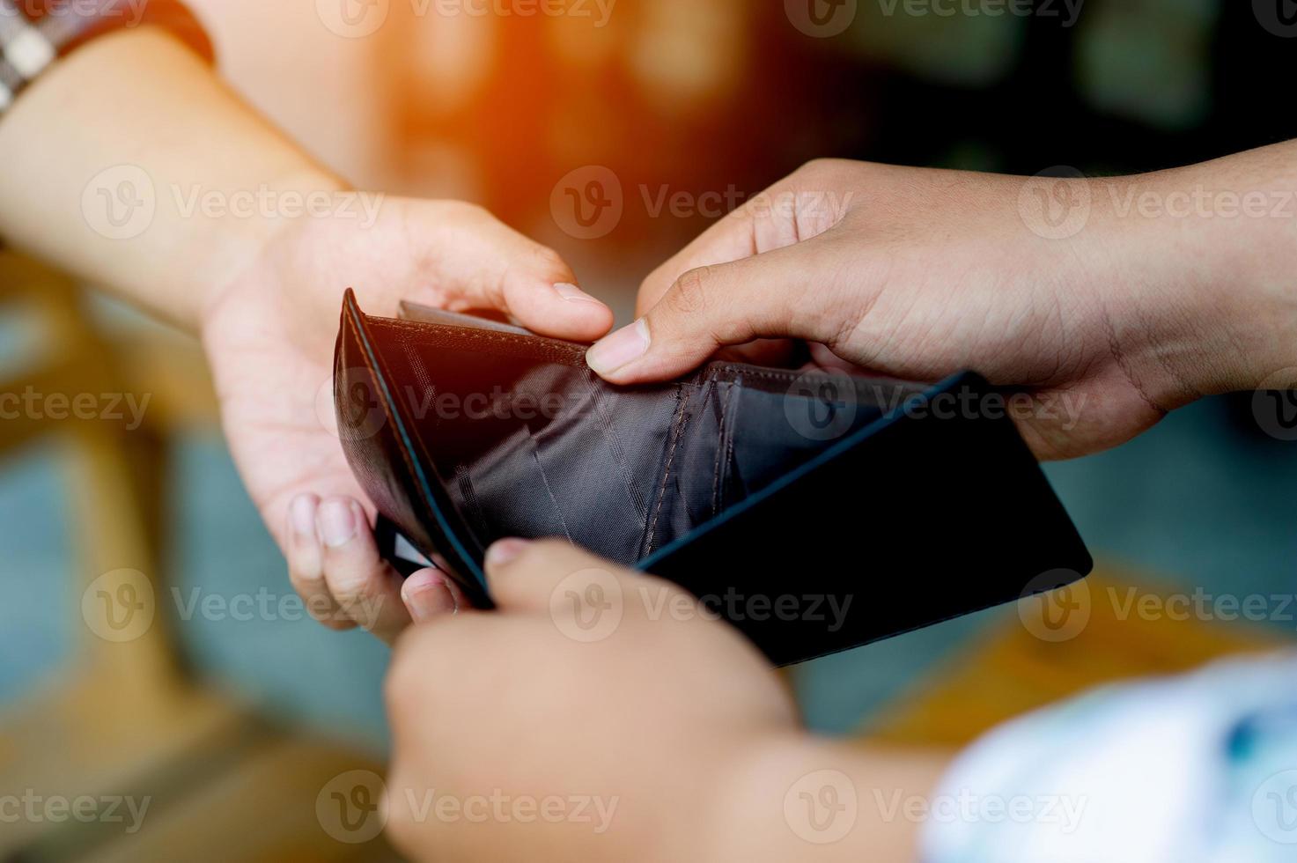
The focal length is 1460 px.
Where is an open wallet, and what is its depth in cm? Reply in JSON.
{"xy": [702, 476], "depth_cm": 29.9}
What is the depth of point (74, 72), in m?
0.416
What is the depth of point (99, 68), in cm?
41.8
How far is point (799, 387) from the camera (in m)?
0.291
